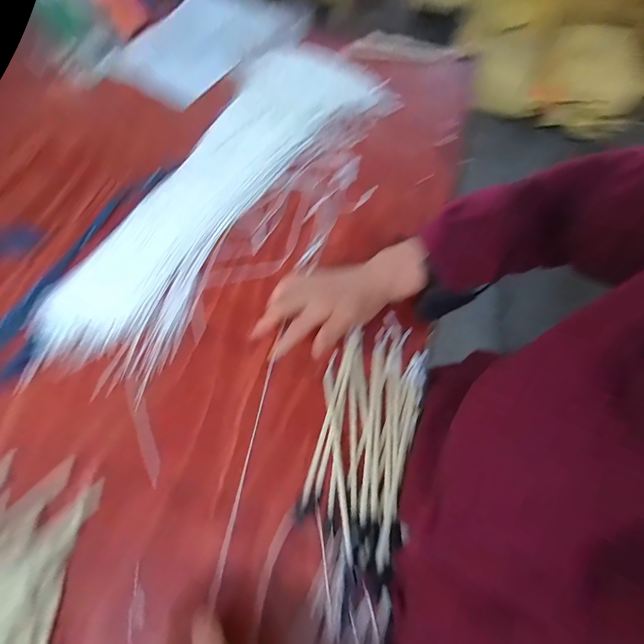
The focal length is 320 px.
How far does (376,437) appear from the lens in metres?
0.350

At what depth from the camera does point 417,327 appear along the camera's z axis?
15.86 inches

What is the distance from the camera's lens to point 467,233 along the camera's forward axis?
347mm

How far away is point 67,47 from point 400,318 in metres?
0.750

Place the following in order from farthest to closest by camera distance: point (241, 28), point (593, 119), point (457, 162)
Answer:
point (593, 119)
point (241, 28)
point (457, 162)

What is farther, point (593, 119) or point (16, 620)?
point (593, 119)

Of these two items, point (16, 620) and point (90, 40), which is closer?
point (16, 620)

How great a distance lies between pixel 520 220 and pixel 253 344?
0.312m

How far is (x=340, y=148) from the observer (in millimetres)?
526

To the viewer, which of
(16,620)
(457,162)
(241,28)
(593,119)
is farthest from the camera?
(593,119)

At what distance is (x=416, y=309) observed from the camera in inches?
15.77

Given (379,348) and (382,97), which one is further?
(382,97)

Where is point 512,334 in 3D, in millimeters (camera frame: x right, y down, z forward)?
(308, 21, 522)

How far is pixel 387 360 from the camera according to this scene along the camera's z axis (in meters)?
0.388

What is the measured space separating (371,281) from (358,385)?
0.393 ft

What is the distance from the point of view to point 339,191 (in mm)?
491

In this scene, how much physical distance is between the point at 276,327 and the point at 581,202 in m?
0.319

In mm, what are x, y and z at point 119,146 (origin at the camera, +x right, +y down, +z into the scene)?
(-405, -351, 643)

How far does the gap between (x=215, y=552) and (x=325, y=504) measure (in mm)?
114

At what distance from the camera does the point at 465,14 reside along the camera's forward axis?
1.630 meters

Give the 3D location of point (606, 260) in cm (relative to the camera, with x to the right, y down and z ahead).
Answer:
(26.7, -5.8, 30.3)

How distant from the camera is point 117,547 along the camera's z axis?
1.028 feet

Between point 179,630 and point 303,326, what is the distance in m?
0.295
